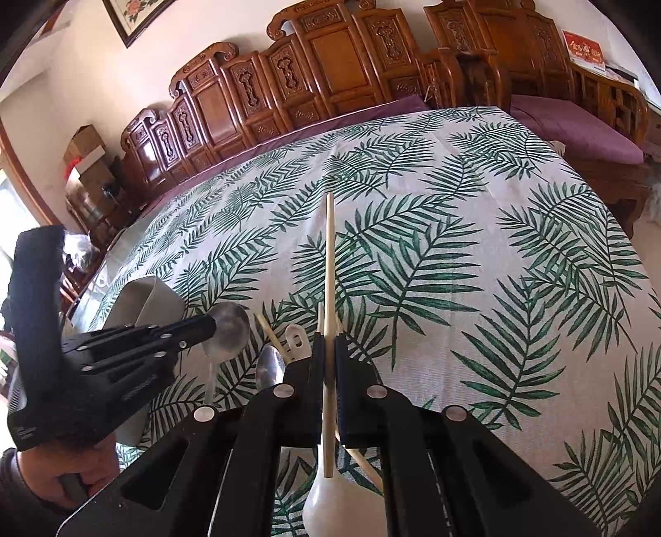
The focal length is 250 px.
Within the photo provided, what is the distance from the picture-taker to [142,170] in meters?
1.384

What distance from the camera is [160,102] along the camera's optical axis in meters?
1.043

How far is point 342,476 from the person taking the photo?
118 mm

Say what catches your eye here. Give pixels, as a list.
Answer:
- pale chopstick (329, 264)

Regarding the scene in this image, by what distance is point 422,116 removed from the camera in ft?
1.325

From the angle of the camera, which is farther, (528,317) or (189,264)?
(189,264)

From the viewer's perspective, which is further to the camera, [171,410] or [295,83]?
[295,83]

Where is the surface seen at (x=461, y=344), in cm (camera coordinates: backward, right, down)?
(-14.6, 8.6, 4.3)

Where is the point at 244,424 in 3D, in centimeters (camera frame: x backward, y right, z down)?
(-6.1, -2.4, 4.2)

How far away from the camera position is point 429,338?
15.8 centimetres

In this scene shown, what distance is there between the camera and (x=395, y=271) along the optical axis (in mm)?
203

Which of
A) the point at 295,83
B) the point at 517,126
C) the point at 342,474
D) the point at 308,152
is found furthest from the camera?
the point at 295,83

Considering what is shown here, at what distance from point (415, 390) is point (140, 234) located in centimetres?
83.6

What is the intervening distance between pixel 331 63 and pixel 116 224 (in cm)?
173.6

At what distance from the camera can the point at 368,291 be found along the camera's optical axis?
20.1cm

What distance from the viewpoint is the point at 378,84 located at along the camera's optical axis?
0.842m

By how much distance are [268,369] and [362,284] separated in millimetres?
100

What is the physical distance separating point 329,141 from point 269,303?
0.371 metres
